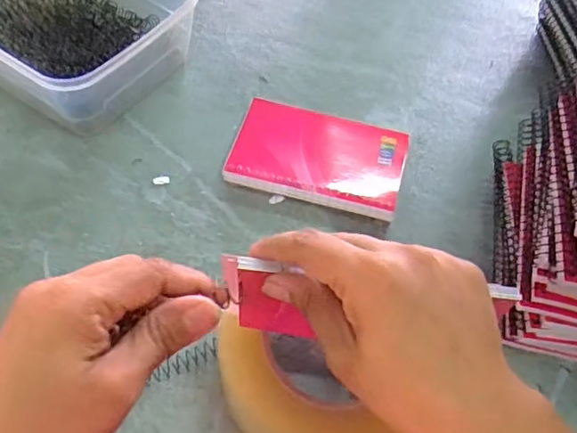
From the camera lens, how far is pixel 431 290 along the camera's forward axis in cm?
22.1

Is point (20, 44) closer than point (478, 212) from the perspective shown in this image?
No

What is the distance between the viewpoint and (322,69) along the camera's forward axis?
21.07 inches

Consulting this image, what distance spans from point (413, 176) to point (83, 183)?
0.262 m

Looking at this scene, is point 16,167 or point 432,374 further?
point 16,167

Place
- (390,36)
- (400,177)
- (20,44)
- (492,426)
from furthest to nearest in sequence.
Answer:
1. (390,36)
2. (20,44)
3. (400,177)
4. (492,426)

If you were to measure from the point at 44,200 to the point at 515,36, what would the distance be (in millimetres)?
466

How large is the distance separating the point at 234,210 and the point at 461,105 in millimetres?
230

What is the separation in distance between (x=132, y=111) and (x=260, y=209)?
0.147 m

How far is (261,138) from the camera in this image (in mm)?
454

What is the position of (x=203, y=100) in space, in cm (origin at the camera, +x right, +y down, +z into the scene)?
(-7.4, -10.1, 50.1)

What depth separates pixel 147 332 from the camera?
23.6cm

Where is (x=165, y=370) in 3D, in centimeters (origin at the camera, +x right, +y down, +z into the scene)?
(-7.8, 9.7, 36.4)

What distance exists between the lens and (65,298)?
8.64 inches

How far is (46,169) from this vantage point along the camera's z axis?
45.4 centimetres

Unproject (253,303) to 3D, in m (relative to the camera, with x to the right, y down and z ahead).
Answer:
(-0.020, 0.049, 0.327)

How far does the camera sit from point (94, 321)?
0.221 metres

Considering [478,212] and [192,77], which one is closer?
[478,212]

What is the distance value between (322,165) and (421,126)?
110 mm

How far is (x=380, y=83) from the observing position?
528mm

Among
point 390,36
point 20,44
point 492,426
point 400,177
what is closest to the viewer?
point 492,426

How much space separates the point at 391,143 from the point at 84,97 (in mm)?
239

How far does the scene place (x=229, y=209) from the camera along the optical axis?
1.438ft
